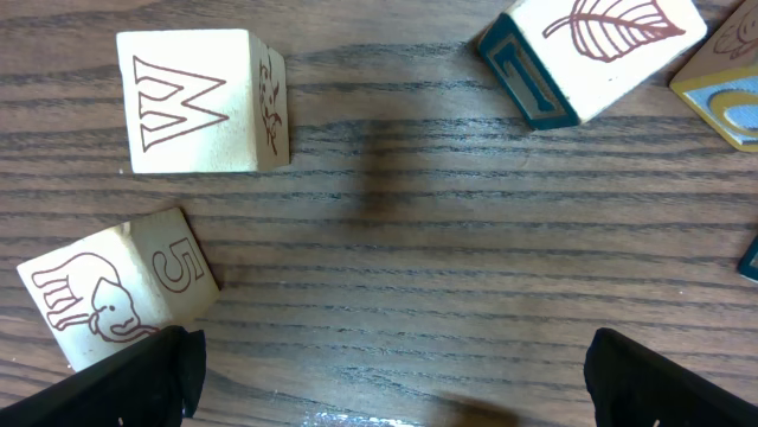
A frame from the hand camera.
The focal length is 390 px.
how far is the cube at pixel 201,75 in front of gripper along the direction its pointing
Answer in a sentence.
To be level with the cube at pixel 201,75, the gripper must still advance 16 mm.
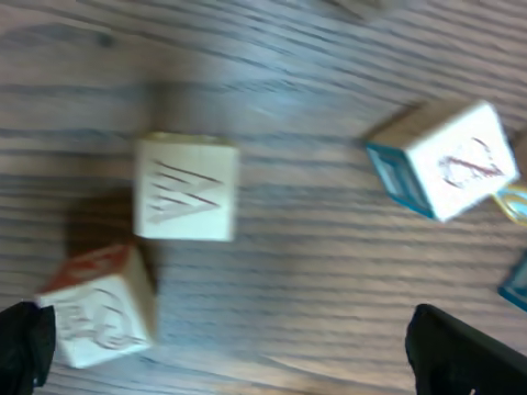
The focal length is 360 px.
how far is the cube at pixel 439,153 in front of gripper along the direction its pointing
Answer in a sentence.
To be level with the cube at pixel 439,153, the gripper must still advance 39 mm.
